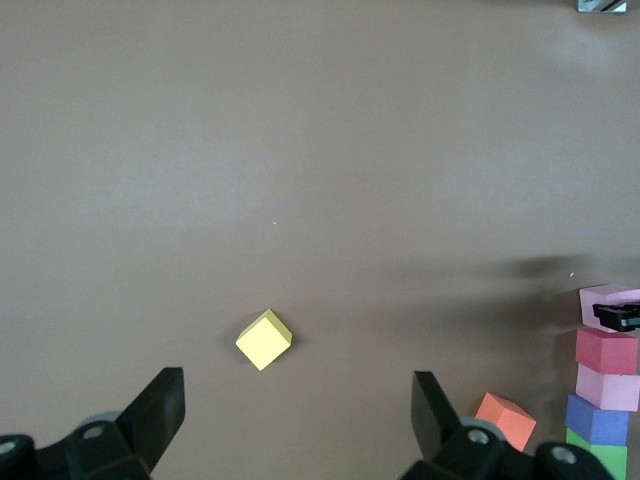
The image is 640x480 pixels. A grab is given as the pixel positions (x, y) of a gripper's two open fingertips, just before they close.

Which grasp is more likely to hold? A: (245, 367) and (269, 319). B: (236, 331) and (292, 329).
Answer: B

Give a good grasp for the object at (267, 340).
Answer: [[244, 320], [283, 356]]

